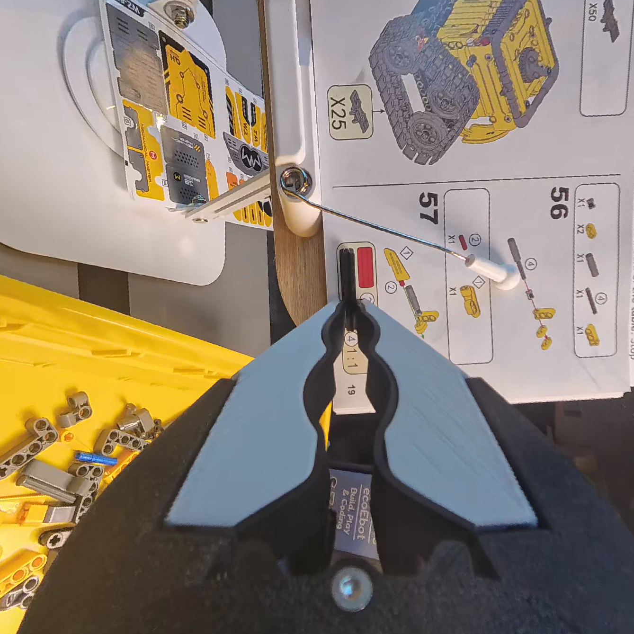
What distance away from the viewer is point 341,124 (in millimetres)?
152

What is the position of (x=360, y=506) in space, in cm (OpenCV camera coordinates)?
(3.6, 15.2, 29.3)

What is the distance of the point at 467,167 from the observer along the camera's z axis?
14.9cm

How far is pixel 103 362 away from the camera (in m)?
0.21

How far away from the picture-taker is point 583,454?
3.43 meters

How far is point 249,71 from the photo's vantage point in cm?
39.0

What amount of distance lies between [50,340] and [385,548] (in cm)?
23.2

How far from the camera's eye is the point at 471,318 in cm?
15.2

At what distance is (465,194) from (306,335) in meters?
0.09

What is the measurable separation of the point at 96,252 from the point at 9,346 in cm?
8.1

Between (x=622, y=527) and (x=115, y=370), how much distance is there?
0.794 ft

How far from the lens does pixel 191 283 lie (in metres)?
0.31

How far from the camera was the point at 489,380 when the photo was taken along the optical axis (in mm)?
152

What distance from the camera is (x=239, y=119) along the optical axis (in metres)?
0.37

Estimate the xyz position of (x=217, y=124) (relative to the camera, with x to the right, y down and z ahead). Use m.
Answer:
(-0.079, -0.158, 0.339)

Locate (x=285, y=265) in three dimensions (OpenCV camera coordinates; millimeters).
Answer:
(-12, -21, 168)
